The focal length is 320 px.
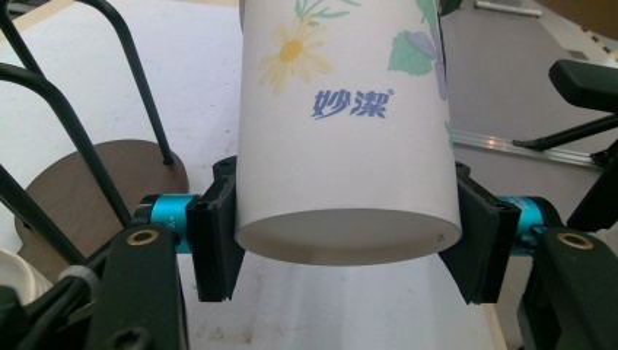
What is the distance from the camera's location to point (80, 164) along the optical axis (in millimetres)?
237

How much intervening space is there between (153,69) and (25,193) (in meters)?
0.278

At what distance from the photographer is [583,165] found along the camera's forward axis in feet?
3.783

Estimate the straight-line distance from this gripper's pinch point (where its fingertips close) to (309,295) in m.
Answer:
0.105

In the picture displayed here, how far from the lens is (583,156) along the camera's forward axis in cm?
117.3

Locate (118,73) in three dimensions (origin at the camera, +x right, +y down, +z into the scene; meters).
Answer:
(-0.210, -0.112, 0.347)

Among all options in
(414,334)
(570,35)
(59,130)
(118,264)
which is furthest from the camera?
(570,35)

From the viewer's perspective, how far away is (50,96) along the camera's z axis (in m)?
0.123

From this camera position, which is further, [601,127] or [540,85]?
[540,85]

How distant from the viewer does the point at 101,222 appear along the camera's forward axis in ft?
0.673

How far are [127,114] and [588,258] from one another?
13.26 inches

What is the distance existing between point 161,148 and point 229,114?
0.311ft

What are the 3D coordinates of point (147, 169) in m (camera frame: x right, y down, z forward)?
(-0.122, -0.004, 0.239)

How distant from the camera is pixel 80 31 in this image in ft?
1.332

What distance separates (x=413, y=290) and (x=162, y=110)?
272mm

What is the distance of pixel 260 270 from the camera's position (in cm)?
20.3

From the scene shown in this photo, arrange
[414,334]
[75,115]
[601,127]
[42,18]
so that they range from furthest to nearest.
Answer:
1. [601,127]
2. [42,18]
3. [414,334]
4. [75,115]

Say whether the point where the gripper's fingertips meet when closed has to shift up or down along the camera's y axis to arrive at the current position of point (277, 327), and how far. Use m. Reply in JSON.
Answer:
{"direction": "down", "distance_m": 0.080}

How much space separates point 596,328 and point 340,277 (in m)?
0.162

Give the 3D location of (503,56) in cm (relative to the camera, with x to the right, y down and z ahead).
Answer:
(107.9, -66.1, 174.4)

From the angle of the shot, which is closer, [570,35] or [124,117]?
[124,117]

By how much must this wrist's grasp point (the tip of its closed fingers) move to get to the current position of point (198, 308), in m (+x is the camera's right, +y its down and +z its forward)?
(-0.074, 0.070, 0.070)

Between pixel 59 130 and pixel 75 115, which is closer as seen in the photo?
pixel 75 115

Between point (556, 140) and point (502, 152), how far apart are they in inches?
7.14

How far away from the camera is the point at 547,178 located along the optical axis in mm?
1104

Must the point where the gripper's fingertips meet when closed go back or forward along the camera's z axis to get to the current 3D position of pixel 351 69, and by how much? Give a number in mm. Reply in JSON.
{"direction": "back", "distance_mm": 53}

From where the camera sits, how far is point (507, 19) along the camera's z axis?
7.088 ft
